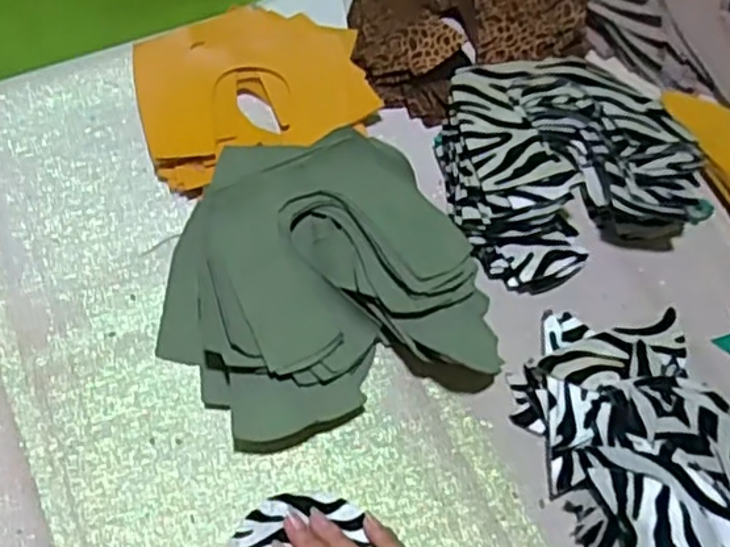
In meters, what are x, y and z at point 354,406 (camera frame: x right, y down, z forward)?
(-0.008, 0.088, 0.514)

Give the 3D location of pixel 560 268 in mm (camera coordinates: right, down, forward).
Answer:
(136, -3, 573)

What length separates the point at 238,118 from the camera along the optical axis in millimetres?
617

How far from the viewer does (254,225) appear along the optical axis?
519mm

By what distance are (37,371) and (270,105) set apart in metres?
0.281

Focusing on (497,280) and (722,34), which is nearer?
(497,280)

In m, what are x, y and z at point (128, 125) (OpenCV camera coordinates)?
(-0.193, -0.121, 0.609)

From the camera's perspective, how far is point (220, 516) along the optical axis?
1.562 ft

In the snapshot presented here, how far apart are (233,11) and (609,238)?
357 mm

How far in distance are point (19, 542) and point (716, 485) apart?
0.412m

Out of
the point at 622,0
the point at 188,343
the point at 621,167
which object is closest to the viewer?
the point at 188,343

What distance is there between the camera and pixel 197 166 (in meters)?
0.583

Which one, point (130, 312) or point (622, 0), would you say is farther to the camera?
point (622, 0)

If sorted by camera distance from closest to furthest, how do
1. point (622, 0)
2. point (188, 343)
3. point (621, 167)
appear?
point (188, 343) < point (621, 167) < point (622, 0)

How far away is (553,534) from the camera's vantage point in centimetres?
49.9

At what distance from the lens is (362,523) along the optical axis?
479 millimetres

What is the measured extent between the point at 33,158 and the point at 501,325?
1.261 feet

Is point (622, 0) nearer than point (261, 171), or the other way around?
point (261, 171)

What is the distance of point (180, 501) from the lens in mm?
479

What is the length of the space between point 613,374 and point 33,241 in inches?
16.37

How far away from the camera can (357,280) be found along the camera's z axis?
1.737 ft

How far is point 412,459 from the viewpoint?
0.510 m

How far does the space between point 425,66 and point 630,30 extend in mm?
175
